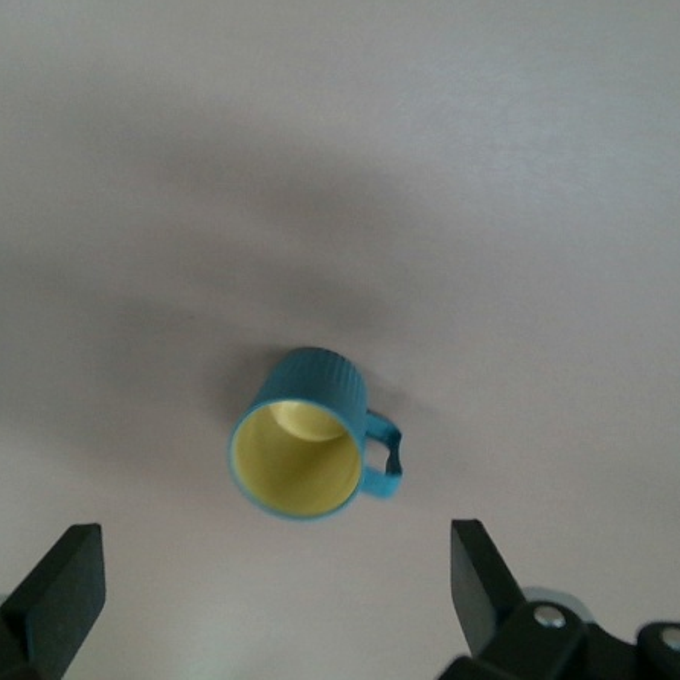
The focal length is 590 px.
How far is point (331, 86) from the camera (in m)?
0.38
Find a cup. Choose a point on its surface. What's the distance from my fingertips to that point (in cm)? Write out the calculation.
Where the fingertips would meet: pixel (277, 531), depth ≈ 16.4 cm
Cup: pixel (301, 453), depth ≈ 42.3 cm
Forward = object depth - fingertip depth = 42.3 - 16.4 = 25.9 cm
Right of the fingertips ≈ 0.0 cm
Down from the fingertips ≈ 3.9 cm
Distance = sqrt(forward^2 + right^2 + down^2) = sqrt(25.9^2 + 0.0^2 + 3.9^2) = 26.2 cm
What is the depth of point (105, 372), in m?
0.45
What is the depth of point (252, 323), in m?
0.42
